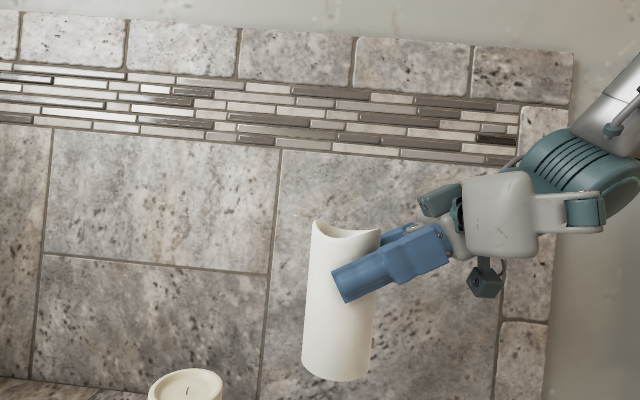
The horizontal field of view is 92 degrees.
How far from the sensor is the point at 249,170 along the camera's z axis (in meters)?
0.46

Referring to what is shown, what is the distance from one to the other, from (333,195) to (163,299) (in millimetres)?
294

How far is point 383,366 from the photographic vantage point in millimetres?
449

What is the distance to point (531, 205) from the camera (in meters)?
0.23

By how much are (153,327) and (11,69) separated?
1.450 ft

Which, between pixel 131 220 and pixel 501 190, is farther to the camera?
pixel 131 220

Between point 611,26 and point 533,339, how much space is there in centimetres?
46.1

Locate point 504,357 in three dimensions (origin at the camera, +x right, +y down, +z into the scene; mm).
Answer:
(261, 223, 442)

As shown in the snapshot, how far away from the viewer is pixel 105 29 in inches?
18.27

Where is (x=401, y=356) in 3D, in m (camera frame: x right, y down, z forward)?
(0.117, 0.225, 0.449)

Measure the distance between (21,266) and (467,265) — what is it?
0.66m

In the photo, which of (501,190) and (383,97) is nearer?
(501,190)

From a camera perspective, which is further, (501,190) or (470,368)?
(470,368)

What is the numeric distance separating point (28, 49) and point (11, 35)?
1.34 inches

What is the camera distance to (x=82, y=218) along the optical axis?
466mm

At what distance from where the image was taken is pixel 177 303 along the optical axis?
46.0 cm

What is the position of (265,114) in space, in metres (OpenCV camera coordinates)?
(-0.080, -0.125, 0.458)

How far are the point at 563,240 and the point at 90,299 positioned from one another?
69.8cm

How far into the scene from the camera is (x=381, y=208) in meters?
0.45

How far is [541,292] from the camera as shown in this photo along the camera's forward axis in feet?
1.45

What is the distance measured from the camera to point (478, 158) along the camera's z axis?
44.4cm
